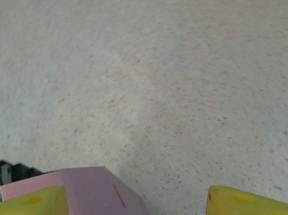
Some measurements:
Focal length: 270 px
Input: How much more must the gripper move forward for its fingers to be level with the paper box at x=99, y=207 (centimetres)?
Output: Roughly 6.3 cm.
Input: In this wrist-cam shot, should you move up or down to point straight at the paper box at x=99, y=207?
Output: Down.
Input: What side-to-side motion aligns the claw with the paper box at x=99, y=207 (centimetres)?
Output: Left 2.4 cm.
